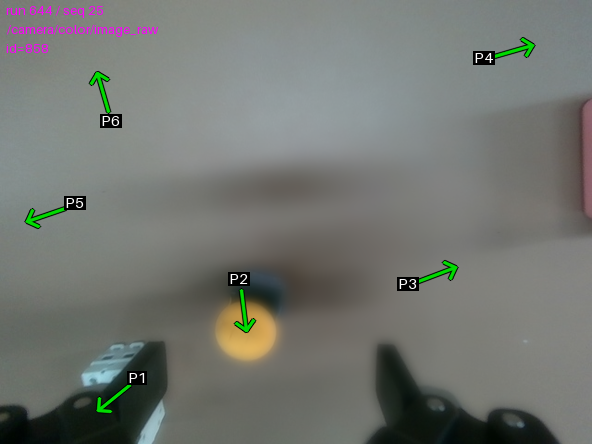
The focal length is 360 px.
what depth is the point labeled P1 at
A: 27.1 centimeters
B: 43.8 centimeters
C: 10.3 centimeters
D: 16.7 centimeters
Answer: C
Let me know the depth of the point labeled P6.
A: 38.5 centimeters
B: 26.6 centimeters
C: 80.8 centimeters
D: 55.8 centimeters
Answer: B
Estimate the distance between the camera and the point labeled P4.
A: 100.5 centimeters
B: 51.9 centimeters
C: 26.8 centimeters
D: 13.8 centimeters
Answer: C
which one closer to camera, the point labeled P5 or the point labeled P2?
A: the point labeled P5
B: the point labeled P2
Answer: B
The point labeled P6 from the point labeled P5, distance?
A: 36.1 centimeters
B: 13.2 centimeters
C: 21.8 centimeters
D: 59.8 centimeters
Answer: B
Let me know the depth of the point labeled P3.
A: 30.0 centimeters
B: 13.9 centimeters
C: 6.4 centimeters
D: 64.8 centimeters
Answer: A
